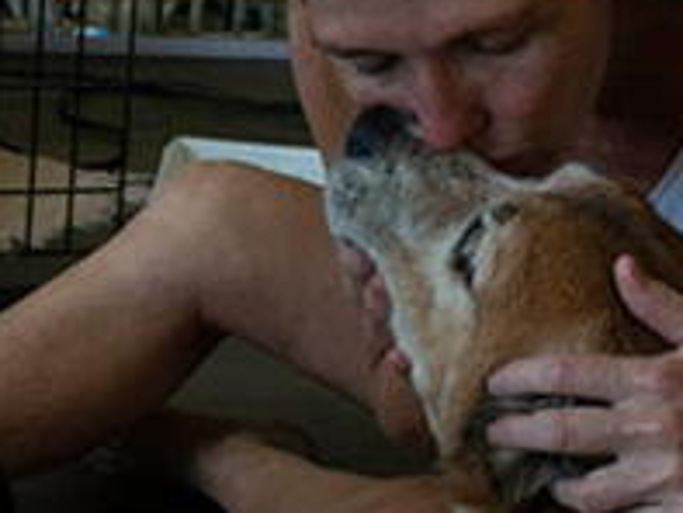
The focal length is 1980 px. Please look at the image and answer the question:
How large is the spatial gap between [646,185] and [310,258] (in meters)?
0.45

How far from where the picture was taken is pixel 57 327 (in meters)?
2.08

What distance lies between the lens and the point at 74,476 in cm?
237

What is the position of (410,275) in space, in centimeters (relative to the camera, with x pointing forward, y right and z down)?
(150, 5, 1)

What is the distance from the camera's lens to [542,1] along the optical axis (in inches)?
58.2

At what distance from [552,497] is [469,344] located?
0.44 ft

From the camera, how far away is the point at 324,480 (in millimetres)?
2098

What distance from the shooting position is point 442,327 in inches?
56.7

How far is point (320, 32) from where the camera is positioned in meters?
1.54

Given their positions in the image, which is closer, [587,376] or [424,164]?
[587,376]

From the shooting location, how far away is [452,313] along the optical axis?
1.43 m

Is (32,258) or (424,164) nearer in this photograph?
(424,164)

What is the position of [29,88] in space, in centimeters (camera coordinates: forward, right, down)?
(401, -63, -34)

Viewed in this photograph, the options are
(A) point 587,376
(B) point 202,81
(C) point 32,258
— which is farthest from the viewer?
(B) point 202,81

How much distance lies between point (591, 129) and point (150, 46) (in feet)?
10.1

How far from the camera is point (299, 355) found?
2132mm

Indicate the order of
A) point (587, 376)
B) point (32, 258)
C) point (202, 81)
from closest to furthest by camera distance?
point (587, 376)
point (32, 258)
point (202, 81)

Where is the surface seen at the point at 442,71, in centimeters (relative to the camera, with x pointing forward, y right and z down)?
(151, 8, -14)

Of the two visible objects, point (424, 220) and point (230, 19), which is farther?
point (230, 19)

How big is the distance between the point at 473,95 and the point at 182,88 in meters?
2.94

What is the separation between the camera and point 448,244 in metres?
1.47

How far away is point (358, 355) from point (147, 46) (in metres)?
2.78

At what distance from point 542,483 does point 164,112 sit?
301cm
